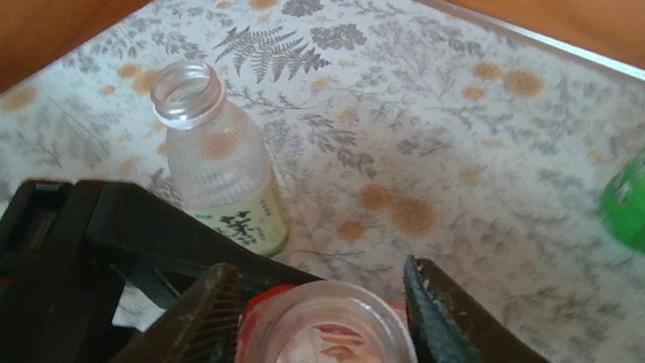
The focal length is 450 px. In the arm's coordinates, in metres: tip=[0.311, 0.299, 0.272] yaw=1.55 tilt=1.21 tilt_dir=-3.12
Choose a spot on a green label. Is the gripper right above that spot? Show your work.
Green label: pixel (256, 221)
Going straight down, the gripper lands at: (322, 284)
Error right in the image ≈ -0.062 m
Error up in the image ≈ 0.121 m
Image right, in the arm's axes = (cos(yaw), sin(yaw)) = (cos(1.55), sin(1.55)) = (0.021, 1.000)
Image up, in the arm's axes = (-sin(yaw), cos(yaw)) = (-1.000, 0.021)
Move = error right * image right + error up * image up = -0.062 * (0.021, 1.000) + 0.121 * (-1.000, 0.021) = (-0.122, -0.059) m
Goal = tip + move = (0.311, 0.299) + (-0.122, -0.059) = (0.189, 0.240) m
Distance to move = sqrt((-0.122)^2 + (-0.059)^2) = 0.136 m
Lined up (within 0.02 m)? 0.136 >= 0.02, so no
